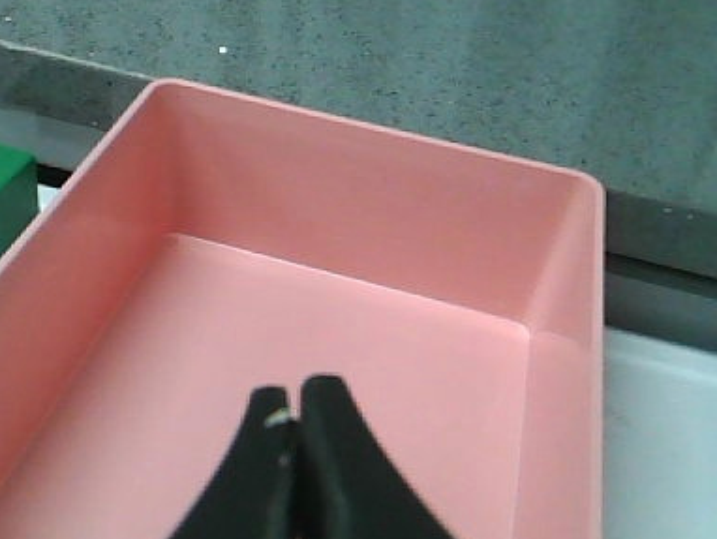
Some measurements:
Tell me if the spot at column 421, row 372 is beyond 20 cm from the camera. Answer yes or no.
Yes.

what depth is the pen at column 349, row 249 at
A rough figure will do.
Pen not found.

What's the camera depth reading for the spot at column 177, row 323? A rough figure will do.
About 48 cm.

How far does the spot at column 222, row 40 sit from the pink bin at column 522, row 222? A rough figure will do.
About 21 cm.

